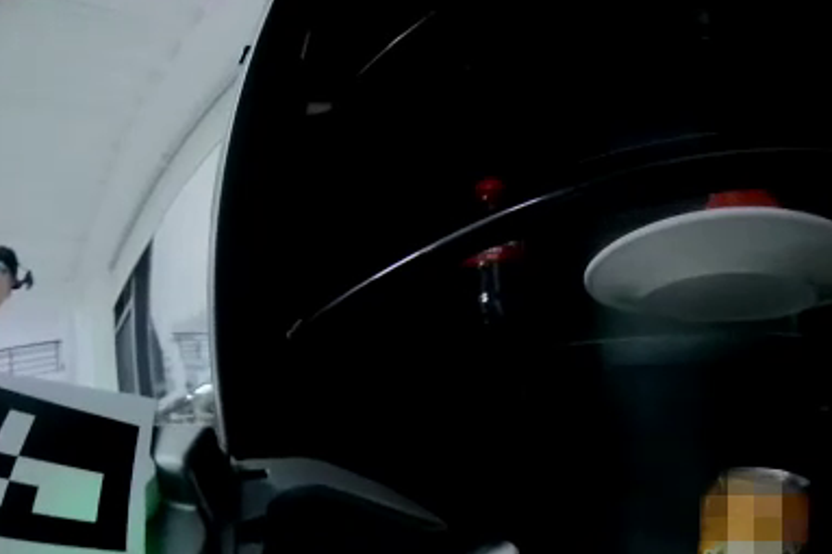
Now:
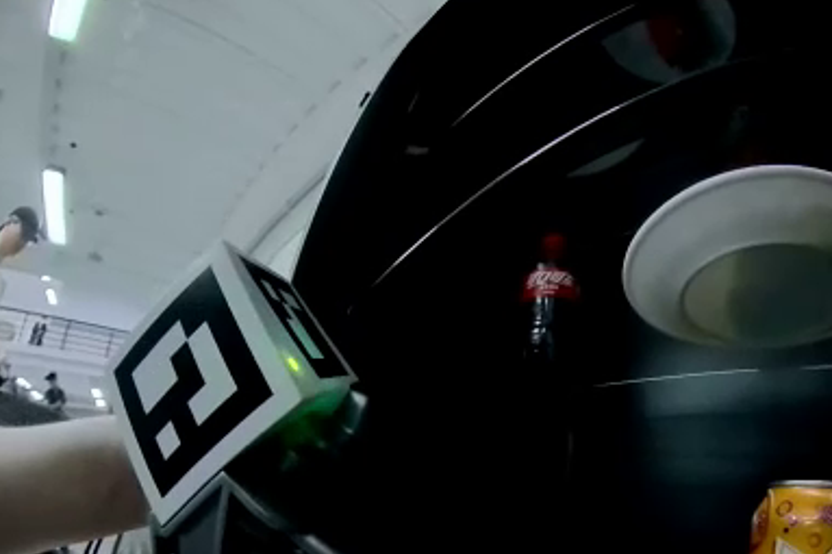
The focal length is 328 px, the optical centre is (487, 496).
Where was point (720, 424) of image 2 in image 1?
[673, 377]
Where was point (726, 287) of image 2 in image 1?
[690, 295]
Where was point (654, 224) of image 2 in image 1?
[621, 247]
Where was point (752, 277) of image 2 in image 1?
[718, 289]
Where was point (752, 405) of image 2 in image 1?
[704, 358]
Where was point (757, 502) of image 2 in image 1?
[708, 450]
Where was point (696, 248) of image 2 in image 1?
[665, 268]
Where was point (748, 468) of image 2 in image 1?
[700, 418]
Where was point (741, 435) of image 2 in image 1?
[694, 388]
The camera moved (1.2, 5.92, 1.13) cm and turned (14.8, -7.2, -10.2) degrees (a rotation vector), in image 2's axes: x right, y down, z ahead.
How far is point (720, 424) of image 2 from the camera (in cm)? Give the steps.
Same point in image 1: (673, 377)
Lens distortion: too large to triangulate
Estimated depth ≈ 25.9 cm
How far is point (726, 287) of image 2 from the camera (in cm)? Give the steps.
Same point in image 1: (690, 295)
Lens distortion: too large to triangulate
Estimated depth ≈ 12.5 cm
